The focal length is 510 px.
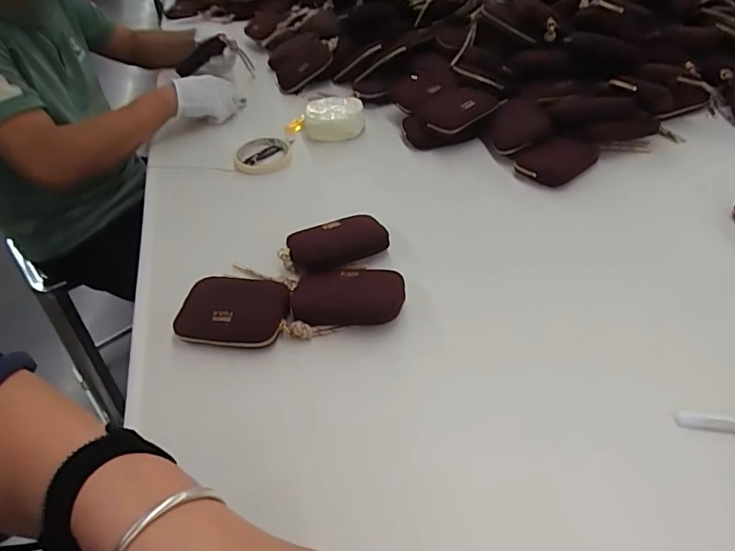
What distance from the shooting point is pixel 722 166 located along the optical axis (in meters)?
0.706

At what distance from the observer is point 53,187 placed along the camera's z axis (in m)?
0.827

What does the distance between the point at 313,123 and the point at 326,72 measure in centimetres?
23.7

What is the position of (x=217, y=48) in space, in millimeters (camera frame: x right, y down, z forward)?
(-288, -437, 986)

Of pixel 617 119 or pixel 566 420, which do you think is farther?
pixel 617 119

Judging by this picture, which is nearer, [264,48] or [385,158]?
[385,158]

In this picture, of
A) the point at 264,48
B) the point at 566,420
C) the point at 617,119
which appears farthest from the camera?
the point at 264,48

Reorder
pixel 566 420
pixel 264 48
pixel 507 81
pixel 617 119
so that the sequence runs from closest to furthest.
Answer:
pixel 566 420 < pixel 617 119 < pixel 507 81 < pixel 264 48

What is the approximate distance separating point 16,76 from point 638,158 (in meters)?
0.921

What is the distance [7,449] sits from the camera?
0.265m

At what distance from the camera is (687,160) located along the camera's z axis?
728mm

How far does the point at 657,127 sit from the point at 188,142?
0.750 meters

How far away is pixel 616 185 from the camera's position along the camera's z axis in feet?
2.268

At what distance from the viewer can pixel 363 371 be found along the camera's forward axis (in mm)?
502

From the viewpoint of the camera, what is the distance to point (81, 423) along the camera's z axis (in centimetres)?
28.0

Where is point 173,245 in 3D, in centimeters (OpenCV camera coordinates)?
(-34.6, -5.3, 91.3)

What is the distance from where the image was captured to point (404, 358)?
50.2cm

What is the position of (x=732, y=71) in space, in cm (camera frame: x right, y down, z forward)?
(58.8, -32.8, 82.2)

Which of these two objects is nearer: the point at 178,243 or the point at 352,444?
the point at 352,444

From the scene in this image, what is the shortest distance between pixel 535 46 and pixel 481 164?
0.277 m

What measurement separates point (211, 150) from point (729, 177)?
30.14 inches

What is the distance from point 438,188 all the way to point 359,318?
12.05 inches

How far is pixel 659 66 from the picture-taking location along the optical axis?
0.796m
